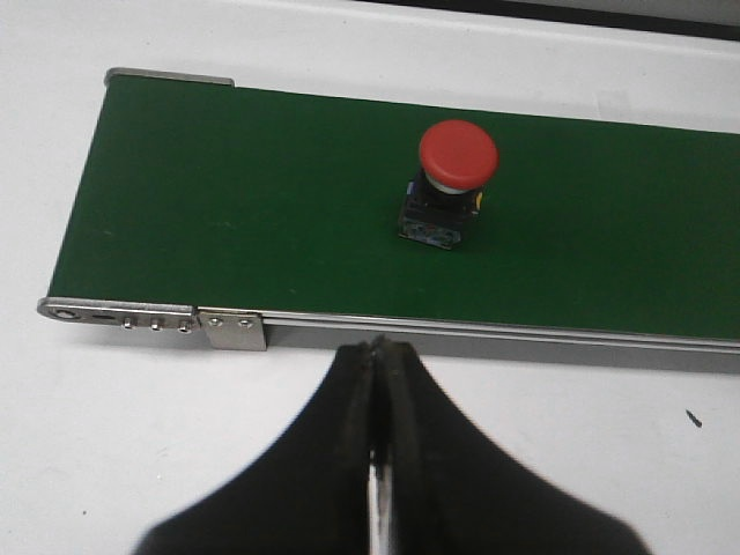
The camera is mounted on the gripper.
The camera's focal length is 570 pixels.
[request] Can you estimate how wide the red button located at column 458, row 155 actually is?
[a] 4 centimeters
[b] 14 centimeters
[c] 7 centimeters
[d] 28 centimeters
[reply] [a]
